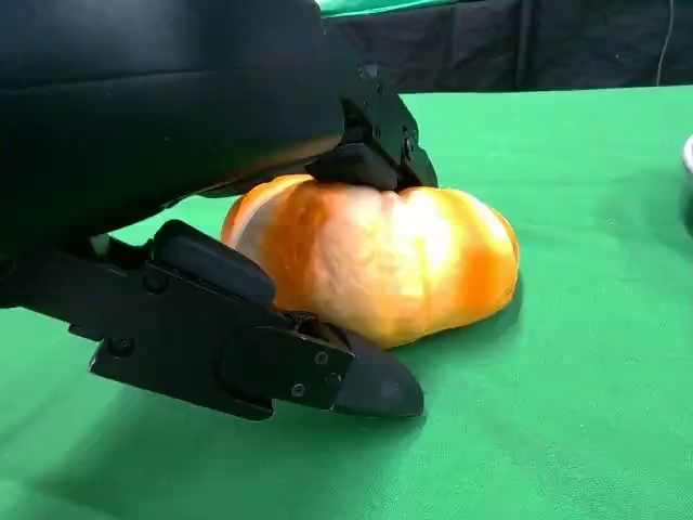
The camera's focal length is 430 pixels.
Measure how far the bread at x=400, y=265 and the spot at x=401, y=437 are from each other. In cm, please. ~4.7 cm.
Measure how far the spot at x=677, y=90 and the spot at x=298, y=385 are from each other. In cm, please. ~44.5 cm.
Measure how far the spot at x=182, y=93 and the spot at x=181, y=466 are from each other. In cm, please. ~10.0 cm.
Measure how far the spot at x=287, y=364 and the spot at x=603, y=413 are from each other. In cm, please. ~8.4 cm.
